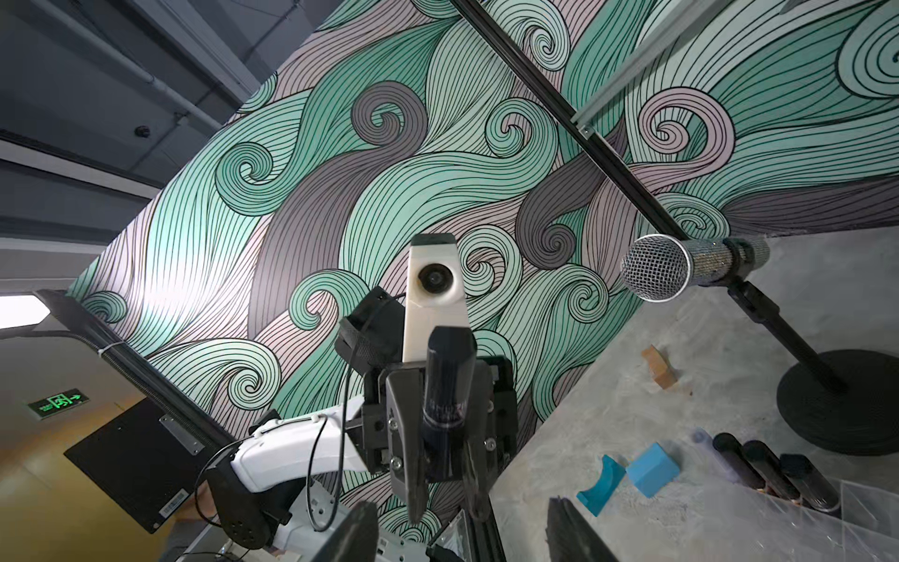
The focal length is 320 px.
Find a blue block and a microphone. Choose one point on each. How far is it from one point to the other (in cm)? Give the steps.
Blue block: pixel (653, 469), depth: about 39.8 cm
Microphone: pixel (666, 264), depth: about 25.5 cm
Offset in the image plane: about 24.9 cm
Depth offset = 39.8 - 25.5 = 14.3 cm
Distance = sqrt(offset in the image plane^2 + depth offset^2) = sqrt(24.9^2 + 14.3^2) = 28.7 cm
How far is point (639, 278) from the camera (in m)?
0.265
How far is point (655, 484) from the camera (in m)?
0.393
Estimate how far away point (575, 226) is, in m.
0.753
